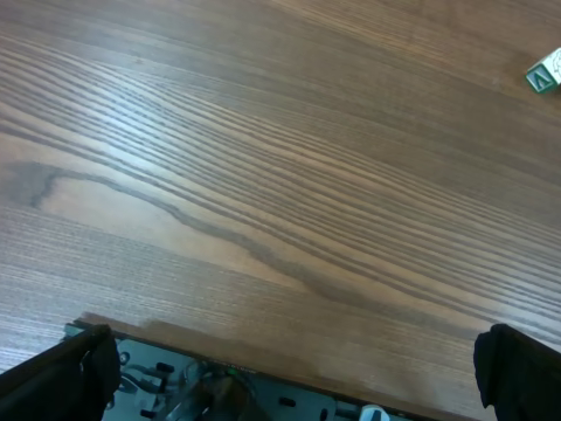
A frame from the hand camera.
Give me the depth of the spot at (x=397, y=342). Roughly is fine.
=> 37 centimeters
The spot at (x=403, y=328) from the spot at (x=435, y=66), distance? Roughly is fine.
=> 28 centimeters
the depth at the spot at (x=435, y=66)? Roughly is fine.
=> 40 centimeters
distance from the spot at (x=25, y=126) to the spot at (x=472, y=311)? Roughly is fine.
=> 47 centimeters
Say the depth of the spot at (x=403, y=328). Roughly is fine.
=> 37 centimeters
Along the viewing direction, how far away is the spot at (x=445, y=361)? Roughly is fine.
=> 37 centimeters
